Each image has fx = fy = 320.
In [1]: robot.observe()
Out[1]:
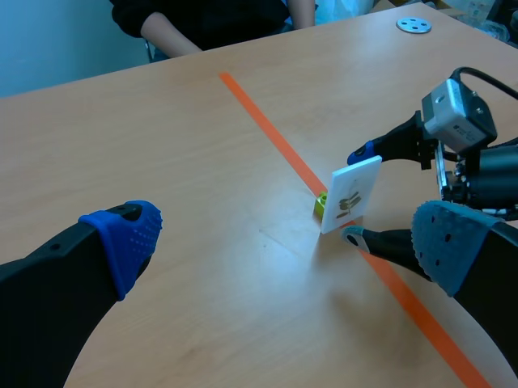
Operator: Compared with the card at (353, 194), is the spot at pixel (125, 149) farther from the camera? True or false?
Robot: true
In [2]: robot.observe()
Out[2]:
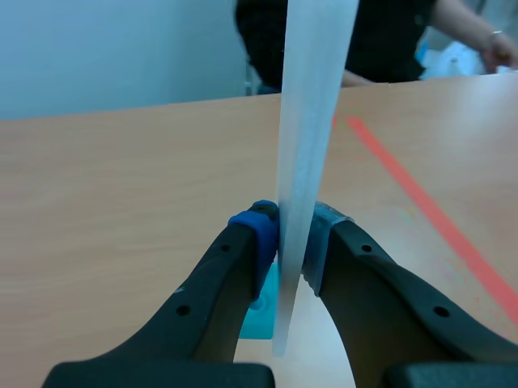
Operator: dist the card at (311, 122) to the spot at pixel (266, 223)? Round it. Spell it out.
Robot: five centimetres
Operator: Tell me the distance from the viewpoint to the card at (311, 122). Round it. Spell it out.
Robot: seven centimetres
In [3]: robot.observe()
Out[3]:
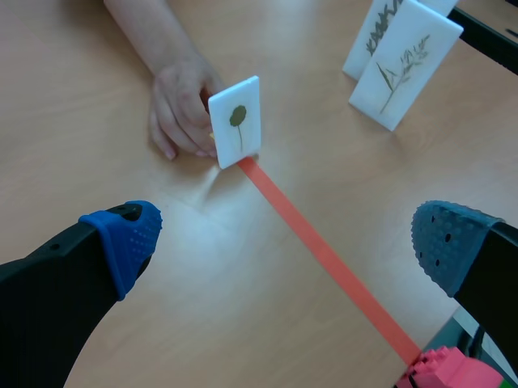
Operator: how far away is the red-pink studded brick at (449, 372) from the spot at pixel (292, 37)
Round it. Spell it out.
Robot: fifty-one centimetres
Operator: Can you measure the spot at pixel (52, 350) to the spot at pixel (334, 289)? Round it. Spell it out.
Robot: twenty-five centimetres
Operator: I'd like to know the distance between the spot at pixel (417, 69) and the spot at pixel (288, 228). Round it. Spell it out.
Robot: twenty-five centimetres
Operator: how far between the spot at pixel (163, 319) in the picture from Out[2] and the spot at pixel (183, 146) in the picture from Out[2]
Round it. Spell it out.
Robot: thirty-three centimetres
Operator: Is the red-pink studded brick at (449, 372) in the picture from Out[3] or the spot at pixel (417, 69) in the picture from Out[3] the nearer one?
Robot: the red-pink studded brick at (449, 372) in the picture from Out[3]
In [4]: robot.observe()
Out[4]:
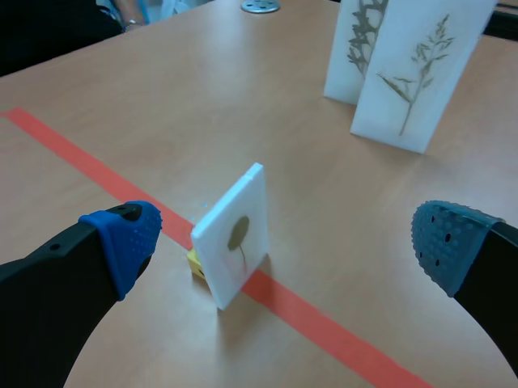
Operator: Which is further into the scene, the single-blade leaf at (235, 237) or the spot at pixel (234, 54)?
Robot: the spot at pixel (234, 54)
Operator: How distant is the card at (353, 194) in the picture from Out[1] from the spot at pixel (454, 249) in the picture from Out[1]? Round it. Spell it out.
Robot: twenty-five centimetres
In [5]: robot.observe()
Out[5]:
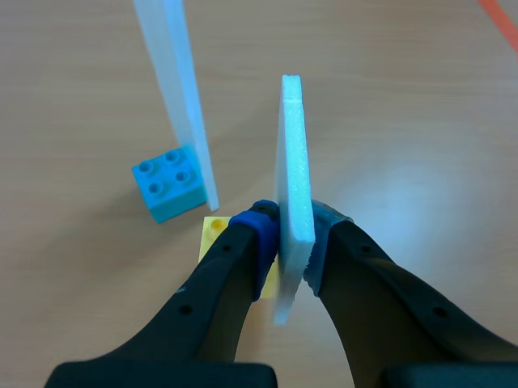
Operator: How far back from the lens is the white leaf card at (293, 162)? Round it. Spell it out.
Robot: eleven centimetres
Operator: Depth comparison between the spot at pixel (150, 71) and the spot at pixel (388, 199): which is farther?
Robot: the spot at pixel (150, 71)
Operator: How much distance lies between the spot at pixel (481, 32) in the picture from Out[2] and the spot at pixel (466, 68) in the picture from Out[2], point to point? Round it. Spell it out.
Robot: one hundred fourteen centimetres
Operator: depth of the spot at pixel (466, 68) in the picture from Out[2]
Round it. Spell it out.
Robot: one hundred sixty-eight centimetres
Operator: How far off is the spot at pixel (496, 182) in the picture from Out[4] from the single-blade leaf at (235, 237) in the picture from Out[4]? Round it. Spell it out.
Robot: twenty-six centimetres
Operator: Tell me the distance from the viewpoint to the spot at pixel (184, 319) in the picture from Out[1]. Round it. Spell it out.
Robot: thirty-one centimetres
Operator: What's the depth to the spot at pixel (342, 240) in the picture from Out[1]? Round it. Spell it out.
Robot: thirty-seven centimetres
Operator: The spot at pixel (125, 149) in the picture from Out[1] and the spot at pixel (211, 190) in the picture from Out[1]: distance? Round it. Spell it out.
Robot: fifteen centimetres
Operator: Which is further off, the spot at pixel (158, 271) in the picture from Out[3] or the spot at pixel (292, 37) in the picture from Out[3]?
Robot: the spot at pixel (292, 37) in the picture from Out[3]
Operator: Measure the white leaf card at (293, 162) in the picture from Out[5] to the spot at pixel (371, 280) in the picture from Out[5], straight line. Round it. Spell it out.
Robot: four centimetres
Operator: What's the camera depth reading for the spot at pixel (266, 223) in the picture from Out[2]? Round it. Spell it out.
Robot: eleven centimetres
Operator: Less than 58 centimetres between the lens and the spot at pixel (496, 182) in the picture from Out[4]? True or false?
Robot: true
